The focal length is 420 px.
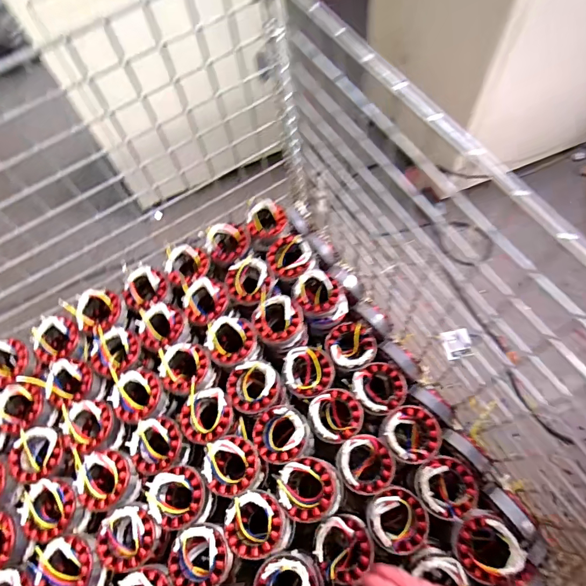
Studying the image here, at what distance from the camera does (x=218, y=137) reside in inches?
27.01

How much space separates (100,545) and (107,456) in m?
0.12

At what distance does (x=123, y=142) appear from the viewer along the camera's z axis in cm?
59.8

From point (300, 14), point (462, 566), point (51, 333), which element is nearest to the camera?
point (300, 14)

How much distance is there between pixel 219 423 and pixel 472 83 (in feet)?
2.97

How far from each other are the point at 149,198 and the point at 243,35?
284 mm

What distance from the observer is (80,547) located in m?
0.61

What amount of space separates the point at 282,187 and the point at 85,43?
1.494ft

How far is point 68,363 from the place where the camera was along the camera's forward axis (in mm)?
731

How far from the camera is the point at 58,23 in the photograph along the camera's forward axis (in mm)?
793

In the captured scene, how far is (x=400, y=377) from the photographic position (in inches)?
28.48

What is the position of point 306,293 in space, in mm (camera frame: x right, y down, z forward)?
(25, 0, 769)

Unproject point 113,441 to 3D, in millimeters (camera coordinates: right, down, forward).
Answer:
(-295, 244, 695)

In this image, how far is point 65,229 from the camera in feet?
2.14

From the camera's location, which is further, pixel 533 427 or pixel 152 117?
pixel 152 117

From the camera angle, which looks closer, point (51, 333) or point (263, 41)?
point (263, 41)

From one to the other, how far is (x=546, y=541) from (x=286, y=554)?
419 millimetres

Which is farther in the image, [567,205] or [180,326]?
[567,205]

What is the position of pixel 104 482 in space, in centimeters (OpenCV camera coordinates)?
(-30.4, 30.5, 67.8)

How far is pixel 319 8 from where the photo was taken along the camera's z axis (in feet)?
1.43

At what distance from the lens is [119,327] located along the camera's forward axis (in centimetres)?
74.6

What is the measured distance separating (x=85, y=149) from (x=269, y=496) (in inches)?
21.96

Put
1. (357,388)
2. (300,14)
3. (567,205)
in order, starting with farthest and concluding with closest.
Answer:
(567,205)
(357,388)
(300,14)
